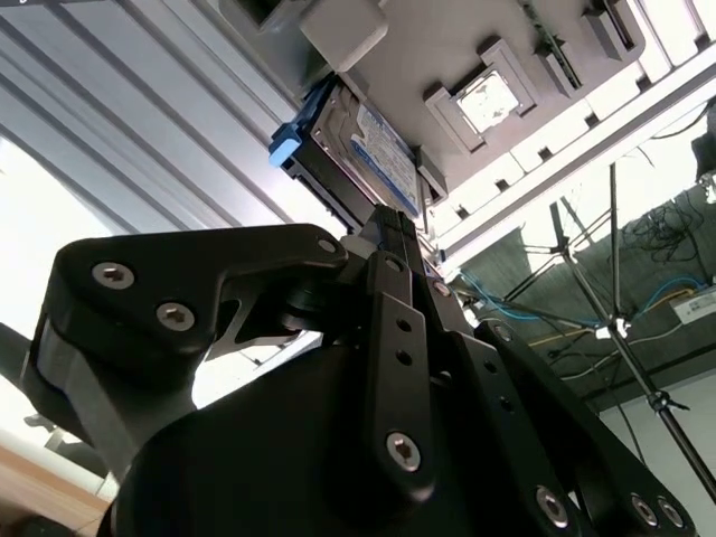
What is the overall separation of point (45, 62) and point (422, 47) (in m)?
0.285

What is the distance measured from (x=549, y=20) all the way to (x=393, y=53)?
105mm

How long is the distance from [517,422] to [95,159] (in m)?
0.407

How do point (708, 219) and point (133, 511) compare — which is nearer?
point (133, 511)

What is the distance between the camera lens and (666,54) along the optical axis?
30.8 centimetres

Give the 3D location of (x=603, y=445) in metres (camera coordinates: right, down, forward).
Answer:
(0.049, 0.036, 0.088)

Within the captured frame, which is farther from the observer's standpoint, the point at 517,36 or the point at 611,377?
the point at 611,377

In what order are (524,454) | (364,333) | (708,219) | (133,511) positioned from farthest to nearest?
(708,219) → (364,333) → (524,454) → (133,511)

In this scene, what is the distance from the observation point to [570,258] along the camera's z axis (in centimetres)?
131.5

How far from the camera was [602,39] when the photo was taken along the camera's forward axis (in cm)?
29.1

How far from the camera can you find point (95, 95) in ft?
1.134

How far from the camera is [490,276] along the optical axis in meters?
1.403

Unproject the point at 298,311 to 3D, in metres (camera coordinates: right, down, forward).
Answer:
(-0.015, 0.012, 0.113)

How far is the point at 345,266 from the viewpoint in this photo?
11.7 cm

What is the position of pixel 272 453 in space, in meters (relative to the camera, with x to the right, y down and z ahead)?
(-0.012, 0.027, 0.064)

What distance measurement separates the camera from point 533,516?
0.204 ft

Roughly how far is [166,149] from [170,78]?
0.058 m

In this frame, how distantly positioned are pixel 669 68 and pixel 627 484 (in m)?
0.342

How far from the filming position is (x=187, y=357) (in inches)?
2.82

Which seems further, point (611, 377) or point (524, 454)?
point (611, 377)

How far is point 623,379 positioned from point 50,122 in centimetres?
180.8

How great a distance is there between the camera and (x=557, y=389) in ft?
0.335

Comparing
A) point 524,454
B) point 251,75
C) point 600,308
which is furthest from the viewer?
point 600,308
